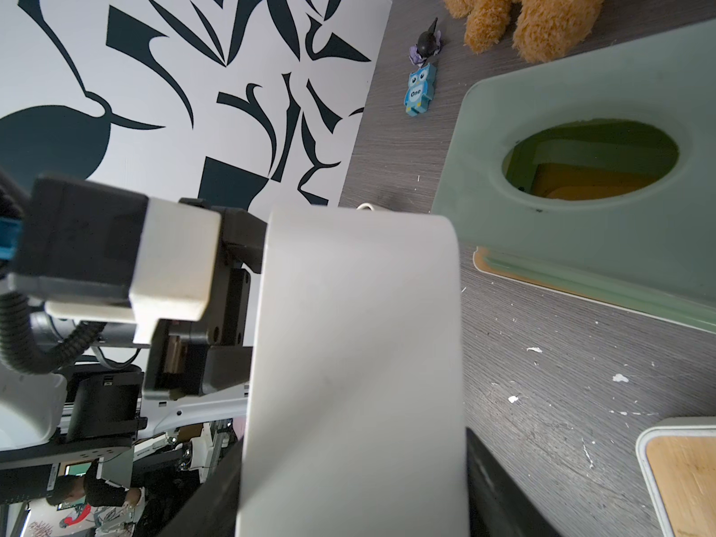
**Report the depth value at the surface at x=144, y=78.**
about 0.536 meters

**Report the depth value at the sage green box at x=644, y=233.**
about 0.131 meters

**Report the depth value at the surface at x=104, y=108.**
about 0.519 meters

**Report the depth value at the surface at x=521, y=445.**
about 0.339 meters

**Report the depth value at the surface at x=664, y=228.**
about 0.126 meters

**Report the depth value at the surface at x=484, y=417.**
about 0.379 meters

